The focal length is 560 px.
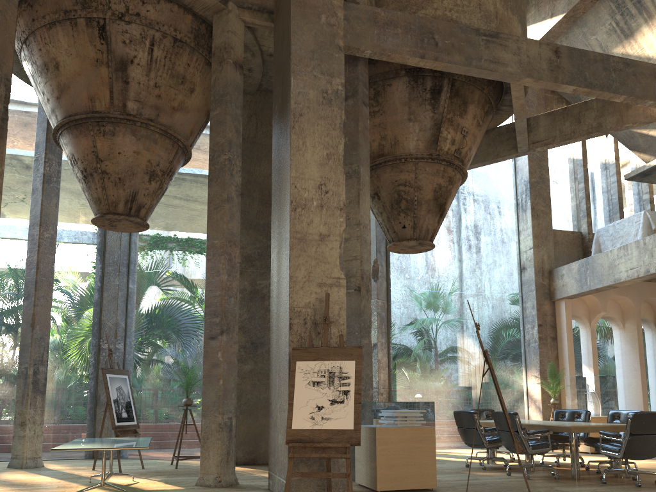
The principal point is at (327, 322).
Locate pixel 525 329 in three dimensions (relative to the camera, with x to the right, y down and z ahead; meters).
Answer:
(4.63, 0.17, 13.18)

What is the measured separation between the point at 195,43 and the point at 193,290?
39.2 metres

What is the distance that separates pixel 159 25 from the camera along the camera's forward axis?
297 inches

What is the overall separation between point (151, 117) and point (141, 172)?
76 cm

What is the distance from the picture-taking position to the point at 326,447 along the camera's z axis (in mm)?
5105

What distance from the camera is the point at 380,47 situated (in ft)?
25.0

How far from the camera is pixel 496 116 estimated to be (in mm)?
10587

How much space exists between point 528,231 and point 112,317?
30.7 feet

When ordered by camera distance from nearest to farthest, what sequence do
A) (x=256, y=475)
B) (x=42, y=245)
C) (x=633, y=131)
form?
(x=256, y=475)
(x=42, y=245)
(x=633, y=131)

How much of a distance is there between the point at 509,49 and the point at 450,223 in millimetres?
48085

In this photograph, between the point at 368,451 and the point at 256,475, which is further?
the point at 256,475

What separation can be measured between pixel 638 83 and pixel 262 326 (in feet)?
23.3

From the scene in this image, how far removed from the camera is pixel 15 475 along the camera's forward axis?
26.3 feet

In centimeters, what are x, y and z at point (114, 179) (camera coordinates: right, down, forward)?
(-302, -201, 795)

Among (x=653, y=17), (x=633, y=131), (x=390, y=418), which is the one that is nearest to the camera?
(x=653, y=17)

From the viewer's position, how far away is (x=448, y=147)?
9.05 meters

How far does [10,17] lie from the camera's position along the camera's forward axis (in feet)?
22.8

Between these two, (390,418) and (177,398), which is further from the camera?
(177,398)

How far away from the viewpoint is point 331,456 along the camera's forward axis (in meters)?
5.00

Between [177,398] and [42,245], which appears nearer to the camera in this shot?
[42,245]

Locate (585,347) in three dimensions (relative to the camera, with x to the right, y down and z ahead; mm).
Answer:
(21603, 2134, 47286)

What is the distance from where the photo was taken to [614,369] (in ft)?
171

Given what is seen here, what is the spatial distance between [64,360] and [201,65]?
35041 mm
